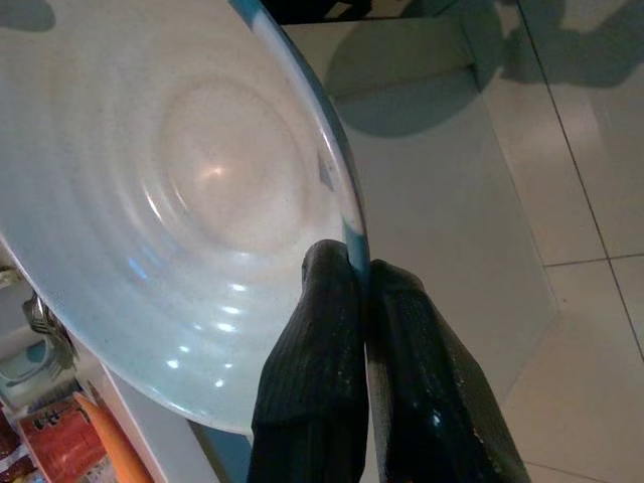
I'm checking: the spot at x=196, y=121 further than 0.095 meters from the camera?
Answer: Yep.
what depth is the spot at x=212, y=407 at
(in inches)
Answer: 5.9 inches.
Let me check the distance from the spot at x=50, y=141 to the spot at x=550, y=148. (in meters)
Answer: 0.809 meters.
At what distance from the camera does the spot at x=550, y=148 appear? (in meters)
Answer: 0.753 meters.
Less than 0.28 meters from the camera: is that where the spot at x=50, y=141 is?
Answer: Yep.
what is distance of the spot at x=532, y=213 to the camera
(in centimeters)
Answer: 82.5 centimeters.
